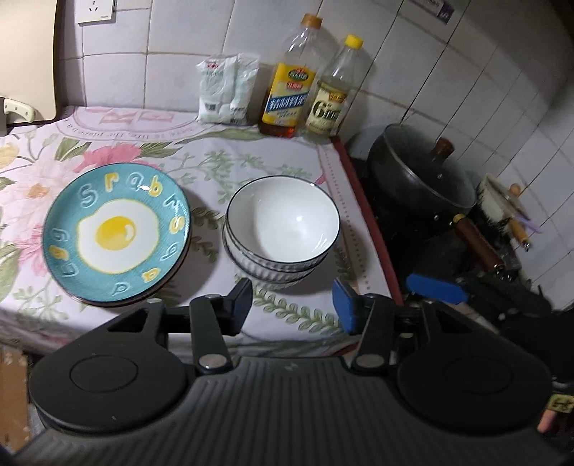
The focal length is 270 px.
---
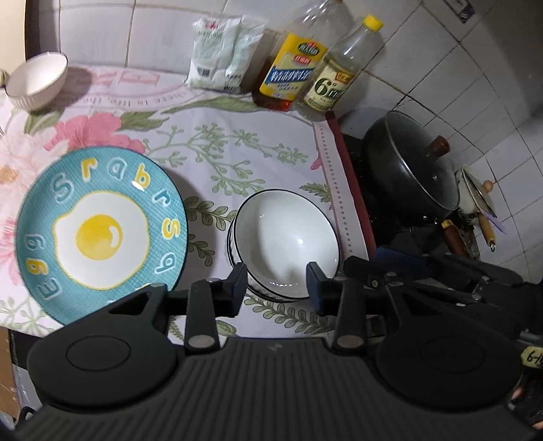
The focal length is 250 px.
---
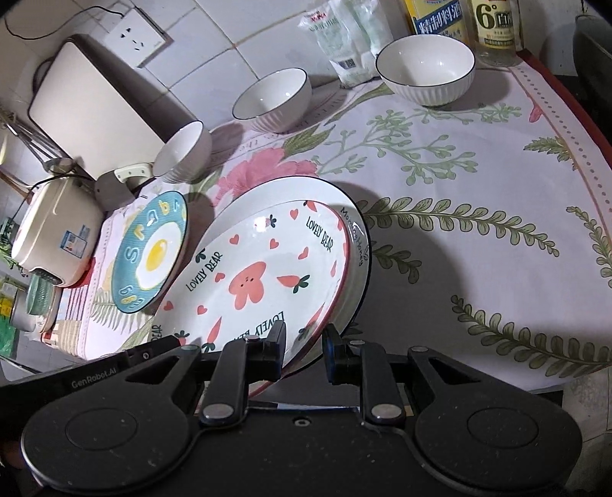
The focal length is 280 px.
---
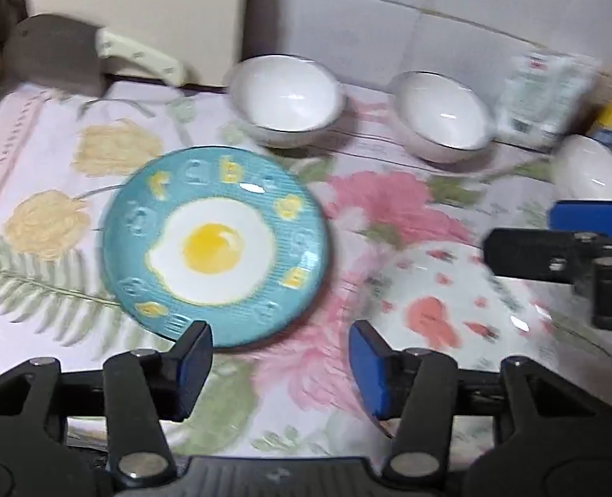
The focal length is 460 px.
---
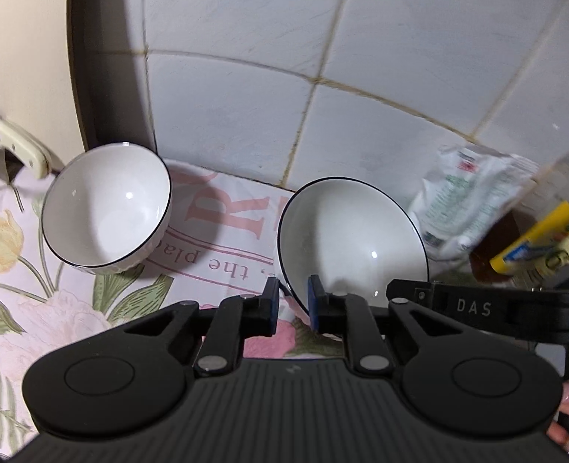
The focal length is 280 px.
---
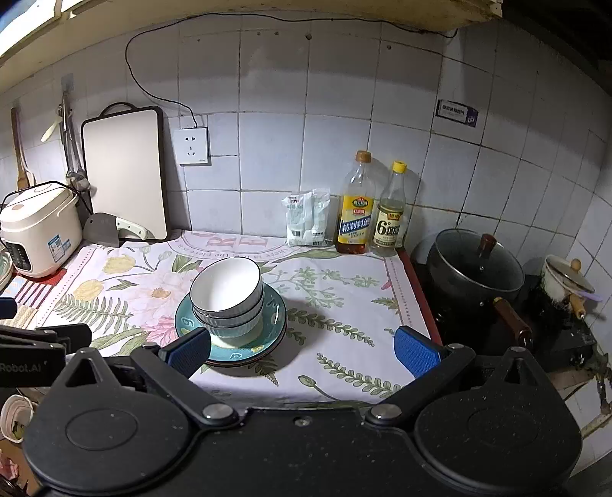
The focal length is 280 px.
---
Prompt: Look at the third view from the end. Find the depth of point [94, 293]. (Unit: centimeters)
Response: approximately 38.7 cm

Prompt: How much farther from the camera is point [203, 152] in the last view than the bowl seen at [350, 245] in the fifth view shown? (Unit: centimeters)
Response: 41.9 cm

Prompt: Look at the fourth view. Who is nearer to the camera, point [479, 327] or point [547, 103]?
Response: point [479, 327]

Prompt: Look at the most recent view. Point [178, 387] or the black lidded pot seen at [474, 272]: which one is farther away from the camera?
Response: the black lidded pot seen at [474, 272]

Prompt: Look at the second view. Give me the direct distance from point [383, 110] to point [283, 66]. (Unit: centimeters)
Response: approximately 32.1 cm

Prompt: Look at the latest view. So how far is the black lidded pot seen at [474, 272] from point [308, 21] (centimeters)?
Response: approximately 65.1 cm

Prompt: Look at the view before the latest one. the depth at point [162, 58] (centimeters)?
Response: approximately 18.6 cm

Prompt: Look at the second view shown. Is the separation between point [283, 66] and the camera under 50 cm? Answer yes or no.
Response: yes

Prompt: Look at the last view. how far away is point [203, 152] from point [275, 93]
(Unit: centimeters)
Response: approximately 22.8 cm

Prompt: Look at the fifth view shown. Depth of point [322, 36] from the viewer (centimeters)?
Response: approximately 16.0 cm

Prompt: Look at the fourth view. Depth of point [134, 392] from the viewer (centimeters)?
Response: approximately 8.3 cm

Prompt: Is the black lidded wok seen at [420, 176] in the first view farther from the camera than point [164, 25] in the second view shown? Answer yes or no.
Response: yes

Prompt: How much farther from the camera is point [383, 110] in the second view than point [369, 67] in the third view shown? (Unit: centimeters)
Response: 24.5 cm

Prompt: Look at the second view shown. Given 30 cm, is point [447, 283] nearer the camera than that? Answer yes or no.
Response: yes

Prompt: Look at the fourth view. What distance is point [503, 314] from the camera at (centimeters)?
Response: approximately 42.2 cm

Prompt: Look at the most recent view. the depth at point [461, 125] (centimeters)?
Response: approximately 56.5 cm

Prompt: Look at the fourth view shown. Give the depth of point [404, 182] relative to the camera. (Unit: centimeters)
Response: approximately 50.2 cm

